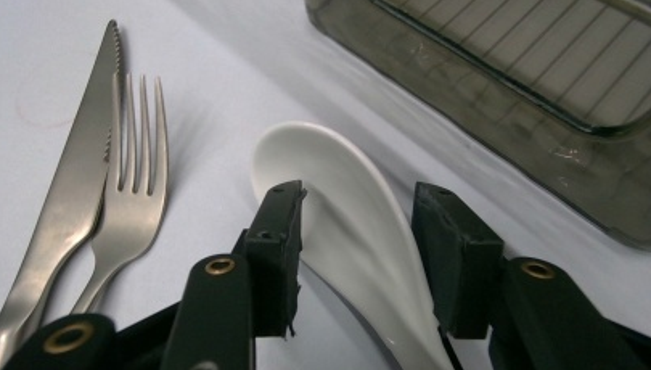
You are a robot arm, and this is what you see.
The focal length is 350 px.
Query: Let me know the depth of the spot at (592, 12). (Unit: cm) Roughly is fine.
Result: 14 centimeters.
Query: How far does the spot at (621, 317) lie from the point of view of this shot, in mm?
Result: 96 millimeters.
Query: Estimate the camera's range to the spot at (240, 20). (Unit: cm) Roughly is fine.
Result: 15 centimeters.
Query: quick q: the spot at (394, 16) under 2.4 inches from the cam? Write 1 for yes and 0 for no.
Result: 0
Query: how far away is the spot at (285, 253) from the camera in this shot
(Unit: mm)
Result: 65 millimeters.
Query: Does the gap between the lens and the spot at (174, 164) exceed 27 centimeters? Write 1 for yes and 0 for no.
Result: 0
